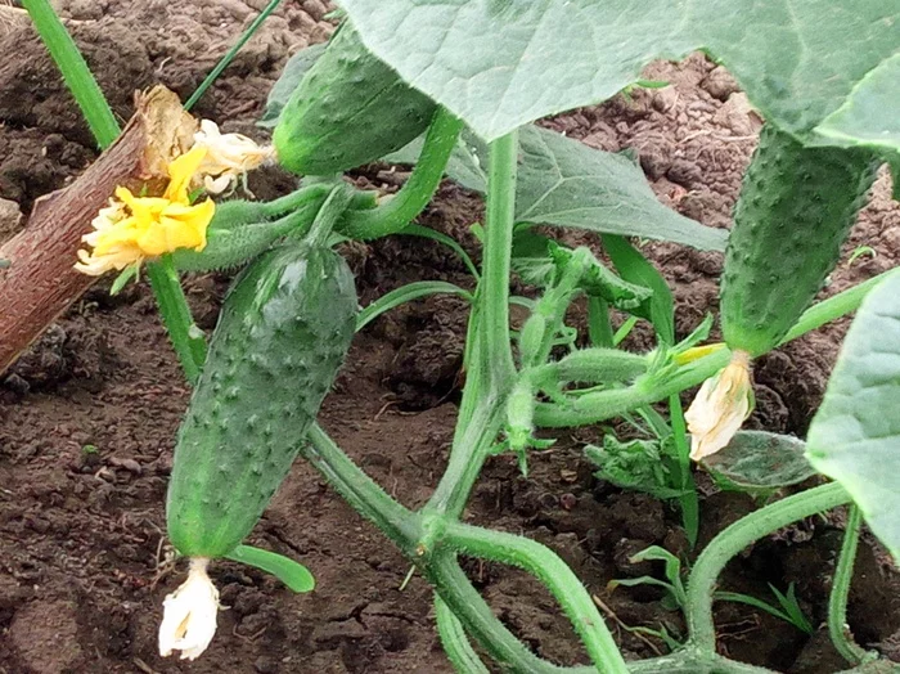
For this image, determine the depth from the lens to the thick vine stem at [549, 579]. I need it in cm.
~47 cm.

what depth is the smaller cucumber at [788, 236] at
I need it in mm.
~451 mm.

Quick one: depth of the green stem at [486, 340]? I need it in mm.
~527 mm.

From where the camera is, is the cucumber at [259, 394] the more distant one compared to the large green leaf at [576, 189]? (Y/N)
N.

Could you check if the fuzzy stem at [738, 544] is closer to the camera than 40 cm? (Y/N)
N.

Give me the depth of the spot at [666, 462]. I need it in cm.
~61 cm.

